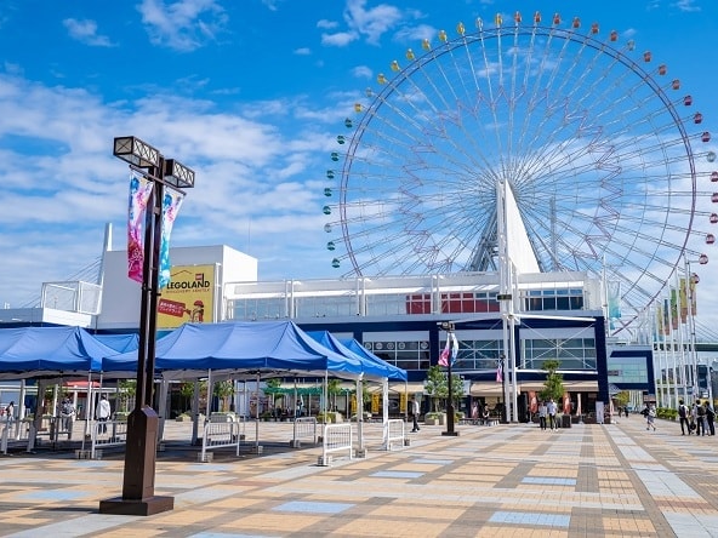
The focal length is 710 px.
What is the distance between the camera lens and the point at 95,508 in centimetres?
979

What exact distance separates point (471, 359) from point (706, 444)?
3263 cm

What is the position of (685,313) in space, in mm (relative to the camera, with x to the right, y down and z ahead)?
(21818, 2959, 47371)

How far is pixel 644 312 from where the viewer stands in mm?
72950

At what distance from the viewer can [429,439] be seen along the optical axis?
88.3ft

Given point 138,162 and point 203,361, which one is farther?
point 203,361

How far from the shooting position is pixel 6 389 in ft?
98.3

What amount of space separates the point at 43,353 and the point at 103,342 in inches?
111

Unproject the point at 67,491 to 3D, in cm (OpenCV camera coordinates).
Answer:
(-471, 360, 1158)

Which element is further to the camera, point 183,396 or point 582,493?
point 183,396

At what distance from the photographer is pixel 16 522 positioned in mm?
8621

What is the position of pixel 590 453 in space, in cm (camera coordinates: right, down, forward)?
(658, 527, 2025)

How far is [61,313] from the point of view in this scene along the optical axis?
6265 centimetres

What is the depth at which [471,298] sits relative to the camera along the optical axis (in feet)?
198

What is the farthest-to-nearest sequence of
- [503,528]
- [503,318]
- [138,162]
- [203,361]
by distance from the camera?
[503,318]
[203,361]
[138,162]
[503,528]

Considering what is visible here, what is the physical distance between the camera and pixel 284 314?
65761 mm

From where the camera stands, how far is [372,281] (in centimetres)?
6468

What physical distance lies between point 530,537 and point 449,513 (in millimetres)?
1693

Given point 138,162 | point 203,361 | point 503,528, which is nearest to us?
point 503,528

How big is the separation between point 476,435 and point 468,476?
1669cm

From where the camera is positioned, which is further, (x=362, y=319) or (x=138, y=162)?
(x=362, y=319)

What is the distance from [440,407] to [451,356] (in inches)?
934

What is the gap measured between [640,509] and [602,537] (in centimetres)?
235
